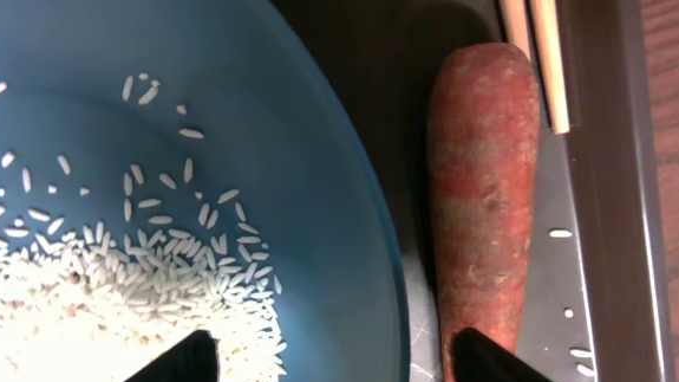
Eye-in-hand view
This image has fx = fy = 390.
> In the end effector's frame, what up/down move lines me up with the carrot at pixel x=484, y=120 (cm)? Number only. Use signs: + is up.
+5.3
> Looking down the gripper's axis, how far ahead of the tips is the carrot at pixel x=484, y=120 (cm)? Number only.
1.7
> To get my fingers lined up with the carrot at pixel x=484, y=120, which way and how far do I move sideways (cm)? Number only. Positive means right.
+3.6
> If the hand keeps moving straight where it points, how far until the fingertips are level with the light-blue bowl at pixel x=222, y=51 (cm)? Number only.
3.9
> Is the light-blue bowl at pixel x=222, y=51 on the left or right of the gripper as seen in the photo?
left
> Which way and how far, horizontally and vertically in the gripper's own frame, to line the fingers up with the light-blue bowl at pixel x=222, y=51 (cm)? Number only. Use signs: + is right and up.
-2.8, +6.6
